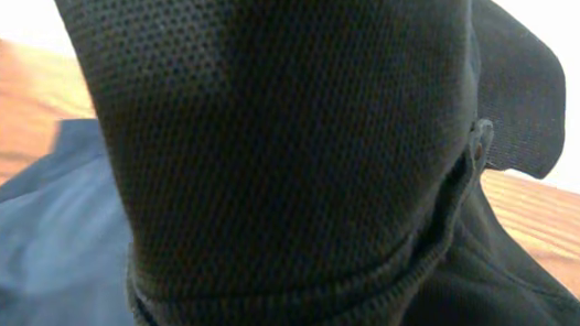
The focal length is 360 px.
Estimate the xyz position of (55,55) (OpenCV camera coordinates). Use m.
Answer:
(-0.254, -0.117, 0.375)

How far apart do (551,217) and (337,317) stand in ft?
0.969

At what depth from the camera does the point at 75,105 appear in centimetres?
33.0

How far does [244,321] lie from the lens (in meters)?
0.062

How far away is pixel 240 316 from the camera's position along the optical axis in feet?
0.203

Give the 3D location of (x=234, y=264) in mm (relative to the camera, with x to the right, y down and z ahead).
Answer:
(-10, 18, 62)

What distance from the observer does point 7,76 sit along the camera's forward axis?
1.151 feet

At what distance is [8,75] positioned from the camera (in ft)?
1.155

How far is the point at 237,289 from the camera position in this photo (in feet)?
0.205

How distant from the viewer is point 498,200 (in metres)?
0.291

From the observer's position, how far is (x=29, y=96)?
33.5cm

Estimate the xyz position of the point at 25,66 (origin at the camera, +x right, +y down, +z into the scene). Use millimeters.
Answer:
(-278, -102, 362)

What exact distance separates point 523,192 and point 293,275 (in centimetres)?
30.1

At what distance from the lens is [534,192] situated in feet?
0.972

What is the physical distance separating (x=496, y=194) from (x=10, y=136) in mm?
418
